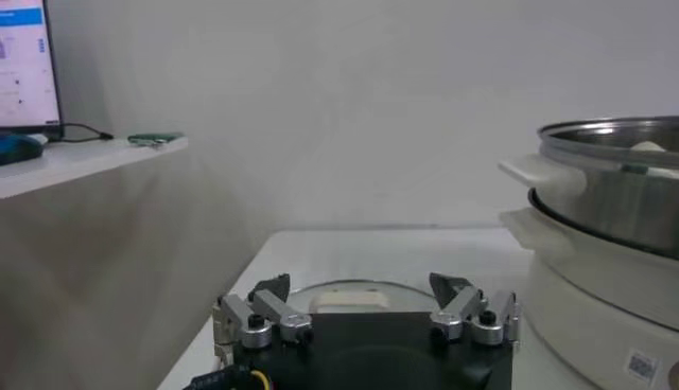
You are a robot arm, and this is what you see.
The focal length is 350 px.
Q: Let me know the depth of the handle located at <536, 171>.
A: About 0.314 m
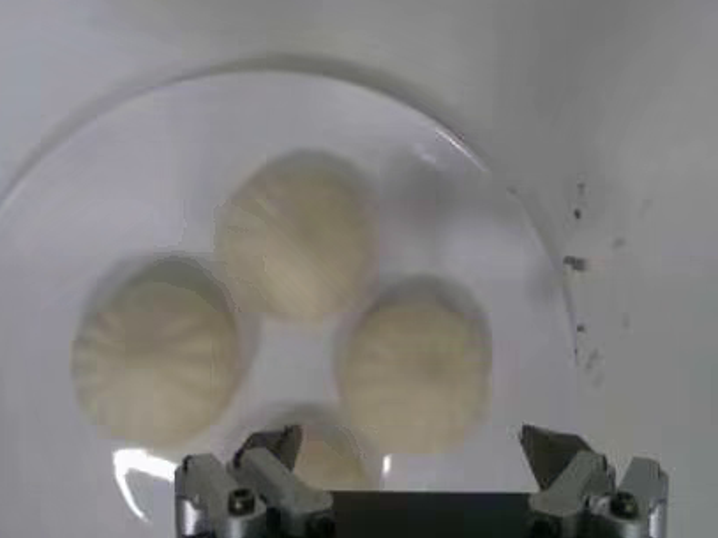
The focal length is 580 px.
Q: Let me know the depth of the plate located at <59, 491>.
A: About 0.284 m
